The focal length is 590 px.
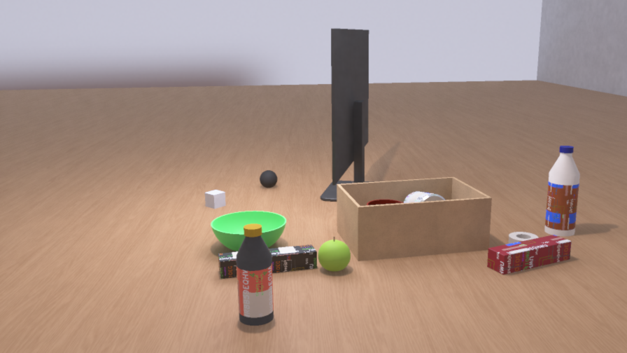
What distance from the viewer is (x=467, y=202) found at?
1.266 metres

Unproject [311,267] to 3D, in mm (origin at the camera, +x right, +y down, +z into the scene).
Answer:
(-5, 189, 1210)

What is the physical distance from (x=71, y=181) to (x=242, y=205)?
2.320 feet

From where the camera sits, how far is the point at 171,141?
2752 mm

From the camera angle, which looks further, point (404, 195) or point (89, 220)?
point (89, 220)

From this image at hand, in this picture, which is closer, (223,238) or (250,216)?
(223,238)

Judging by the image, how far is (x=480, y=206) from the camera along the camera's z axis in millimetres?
1275

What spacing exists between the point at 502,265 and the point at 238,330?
0.543 meters

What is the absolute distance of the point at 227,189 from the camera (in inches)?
73.21

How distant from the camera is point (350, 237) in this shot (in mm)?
1308

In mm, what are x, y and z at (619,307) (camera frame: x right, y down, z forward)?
(534, 228, 1023)

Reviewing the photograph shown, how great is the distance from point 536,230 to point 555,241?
201 mm

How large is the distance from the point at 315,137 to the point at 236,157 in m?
0.552

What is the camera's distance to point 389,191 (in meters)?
1.436

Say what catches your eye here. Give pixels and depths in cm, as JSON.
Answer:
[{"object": "ball", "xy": [268, 178], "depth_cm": 183.6}, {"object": "bottle", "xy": [255, 278], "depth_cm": 95.9}, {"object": "box", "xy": [528, 254], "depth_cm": 118.4}, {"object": "bowl", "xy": [244, 218], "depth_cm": 140.7}]

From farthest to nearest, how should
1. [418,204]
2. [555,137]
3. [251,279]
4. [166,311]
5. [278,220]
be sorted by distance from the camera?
[555,137], [278,220], [418,204], [166,311], [251,279]

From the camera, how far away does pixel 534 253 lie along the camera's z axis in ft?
3.909

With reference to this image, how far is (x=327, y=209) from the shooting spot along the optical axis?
1.631 m
